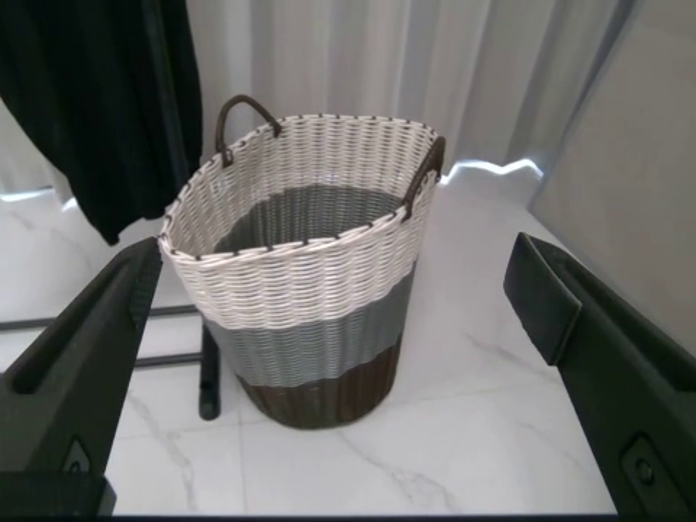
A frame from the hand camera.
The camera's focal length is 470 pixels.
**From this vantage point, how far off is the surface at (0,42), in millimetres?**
485 mm

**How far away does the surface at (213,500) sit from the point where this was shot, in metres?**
0.749 m

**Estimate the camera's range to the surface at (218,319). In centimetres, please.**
62.6 cm

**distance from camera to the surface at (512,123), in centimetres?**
160.0 cm

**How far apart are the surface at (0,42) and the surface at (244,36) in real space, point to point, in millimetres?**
789 mm

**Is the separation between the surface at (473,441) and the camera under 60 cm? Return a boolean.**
false

